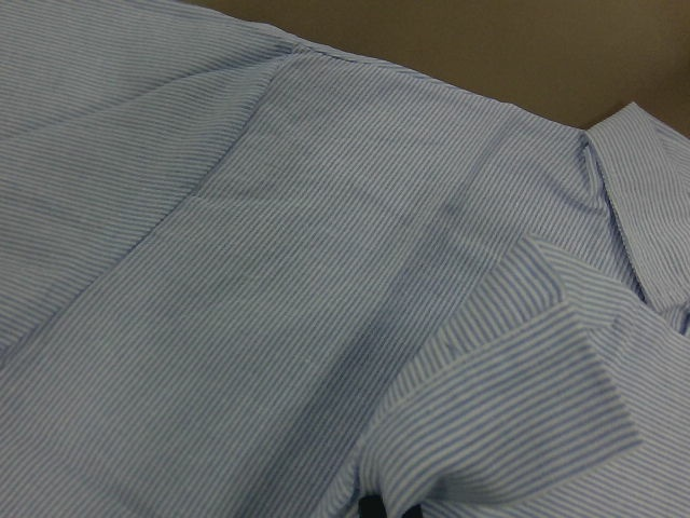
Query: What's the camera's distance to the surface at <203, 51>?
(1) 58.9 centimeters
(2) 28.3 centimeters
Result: 2
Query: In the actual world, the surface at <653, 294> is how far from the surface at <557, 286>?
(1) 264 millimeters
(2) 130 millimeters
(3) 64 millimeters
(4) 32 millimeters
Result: 2
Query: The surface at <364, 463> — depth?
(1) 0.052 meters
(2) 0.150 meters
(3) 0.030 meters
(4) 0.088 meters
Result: 2
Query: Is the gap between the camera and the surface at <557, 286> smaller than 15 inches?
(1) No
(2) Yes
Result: 2
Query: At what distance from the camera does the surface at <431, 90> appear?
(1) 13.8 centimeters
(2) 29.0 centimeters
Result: 2
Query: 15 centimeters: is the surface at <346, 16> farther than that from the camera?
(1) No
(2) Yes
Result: 2
